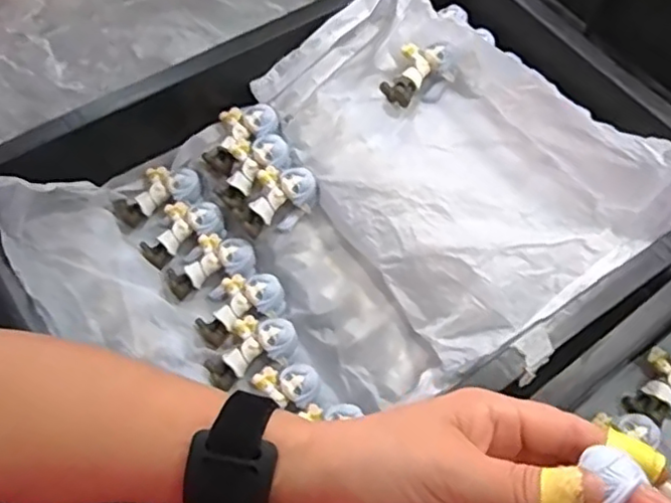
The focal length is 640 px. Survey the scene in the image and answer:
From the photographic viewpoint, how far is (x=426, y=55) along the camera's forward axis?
0.49m

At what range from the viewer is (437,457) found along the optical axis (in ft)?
0.78

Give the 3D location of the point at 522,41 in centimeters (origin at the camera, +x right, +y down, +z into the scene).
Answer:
(15.3, -17.2, 53.3)

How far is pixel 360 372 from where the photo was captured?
41.6 centimetres

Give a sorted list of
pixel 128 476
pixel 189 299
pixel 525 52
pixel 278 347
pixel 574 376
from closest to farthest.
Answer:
pixel 128 476 → pixel 574 376 → pixel 278 347 → pixel 189 299 → pixel 525 52

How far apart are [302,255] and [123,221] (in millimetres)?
142

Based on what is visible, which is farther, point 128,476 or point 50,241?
point 50,241

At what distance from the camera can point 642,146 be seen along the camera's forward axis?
15.24 inches

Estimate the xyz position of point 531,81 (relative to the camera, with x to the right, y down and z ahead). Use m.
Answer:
(0.128, -0.111, 0.423)

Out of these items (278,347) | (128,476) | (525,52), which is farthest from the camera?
(525,52)

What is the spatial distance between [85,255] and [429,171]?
0.814 ft

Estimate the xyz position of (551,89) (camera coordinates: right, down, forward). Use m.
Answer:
(0.138, -0.104, 0.415)

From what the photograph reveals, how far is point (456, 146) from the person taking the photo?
45.7 cm

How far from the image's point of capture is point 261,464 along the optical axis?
10.00 inches

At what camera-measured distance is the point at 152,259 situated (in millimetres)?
467

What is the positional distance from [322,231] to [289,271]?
0.04 meters

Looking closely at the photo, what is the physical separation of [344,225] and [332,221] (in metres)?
0.01

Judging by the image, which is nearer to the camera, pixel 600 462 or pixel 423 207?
pixel 600 462

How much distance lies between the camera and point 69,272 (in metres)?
0.45

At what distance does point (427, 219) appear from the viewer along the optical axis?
42.3 centimetres

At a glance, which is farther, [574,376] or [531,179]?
[531,179]

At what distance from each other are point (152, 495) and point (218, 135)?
0.29m

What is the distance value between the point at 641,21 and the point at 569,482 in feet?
1.54
